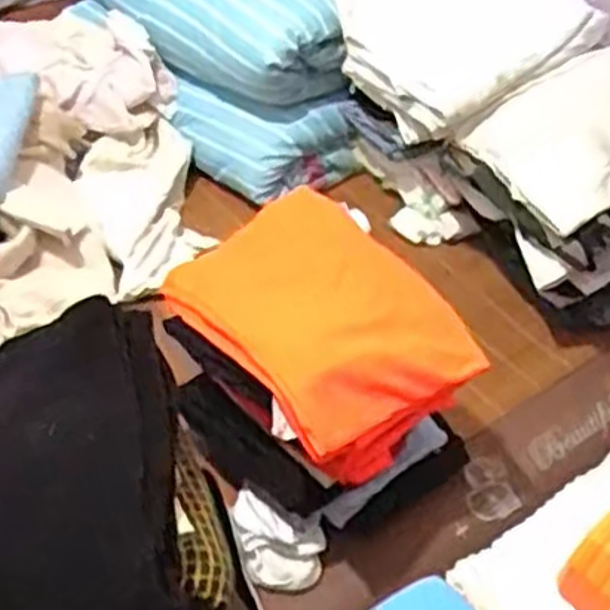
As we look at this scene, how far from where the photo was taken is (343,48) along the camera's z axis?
4.468 ft

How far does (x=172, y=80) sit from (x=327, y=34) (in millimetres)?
312

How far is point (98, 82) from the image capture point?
1.448 meters

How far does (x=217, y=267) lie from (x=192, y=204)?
43.7 centimetres

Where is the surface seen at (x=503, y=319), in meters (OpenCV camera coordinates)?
(0.280, 0.019, 1.310)

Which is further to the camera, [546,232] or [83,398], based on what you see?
[546,232]

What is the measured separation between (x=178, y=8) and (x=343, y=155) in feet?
1.221

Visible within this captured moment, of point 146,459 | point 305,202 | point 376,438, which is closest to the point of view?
point 146,459

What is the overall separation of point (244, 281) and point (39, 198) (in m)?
0.488

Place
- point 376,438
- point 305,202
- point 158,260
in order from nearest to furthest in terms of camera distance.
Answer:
point 376,438 → point 305,202 → point 158,260

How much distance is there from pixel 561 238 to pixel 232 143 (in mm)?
564

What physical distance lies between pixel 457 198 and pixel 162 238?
44.7 centimetres

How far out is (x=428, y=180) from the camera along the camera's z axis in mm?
1364

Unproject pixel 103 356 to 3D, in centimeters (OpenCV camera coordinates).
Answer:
(-16.0, 4.0, 72.5)

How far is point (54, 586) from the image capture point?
0.644 meters

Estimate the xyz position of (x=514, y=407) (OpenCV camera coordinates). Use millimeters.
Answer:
(267, 128, 1200)

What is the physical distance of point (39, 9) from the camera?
1835 millimetres

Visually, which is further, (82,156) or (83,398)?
(82,156)

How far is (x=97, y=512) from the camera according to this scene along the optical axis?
0.667 m

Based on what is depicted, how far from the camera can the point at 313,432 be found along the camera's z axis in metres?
0.880

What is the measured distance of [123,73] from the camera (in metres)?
1.492

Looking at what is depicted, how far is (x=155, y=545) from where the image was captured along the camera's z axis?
649 mm

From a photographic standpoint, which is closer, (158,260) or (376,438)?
(376,438)
